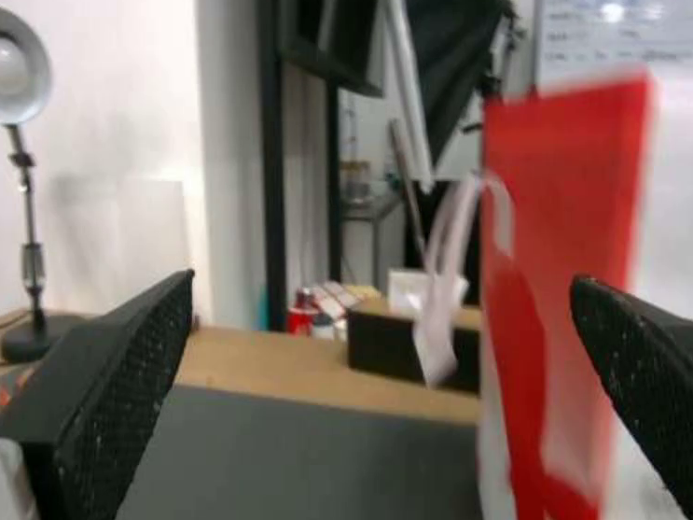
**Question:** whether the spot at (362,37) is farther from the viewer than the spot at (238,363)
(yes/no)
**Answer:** Yes

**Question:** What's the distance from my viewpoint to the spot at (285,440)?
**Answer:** 541mm

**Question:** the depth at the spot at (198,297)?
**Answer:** 932mm

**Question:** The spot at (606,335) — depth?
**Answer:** 104mm

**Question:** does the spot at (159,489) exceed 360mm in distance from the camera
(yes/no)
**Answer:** Yes

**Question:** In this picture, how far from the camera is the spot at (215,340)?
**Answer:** 818mm

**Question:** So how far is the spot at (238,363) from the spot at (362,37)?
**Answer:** 797mm

